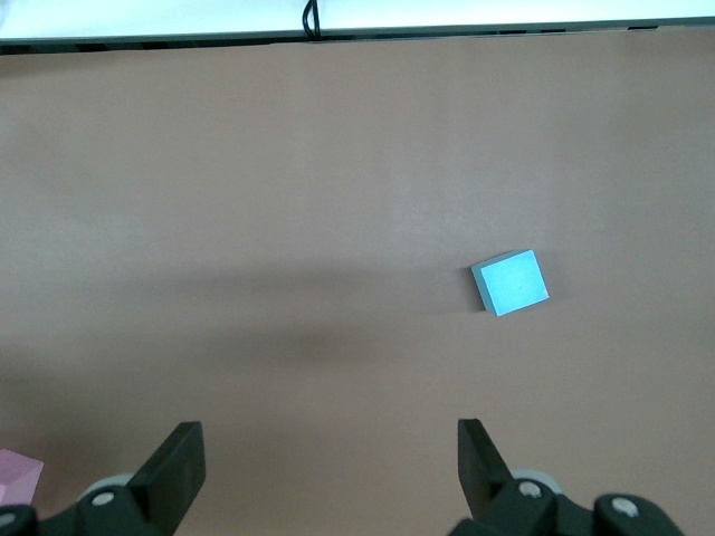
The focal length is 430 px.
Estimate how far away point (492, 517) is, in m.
0.093
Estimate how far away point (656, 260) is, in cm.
52.8
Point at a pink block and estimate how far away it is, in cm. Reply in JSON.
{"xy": [20, 471], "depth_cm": 55.5}
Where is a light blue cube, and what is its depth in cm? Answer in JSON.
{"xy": [509, 281], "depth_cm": 48.5}
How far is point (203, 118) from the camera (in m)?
0.548
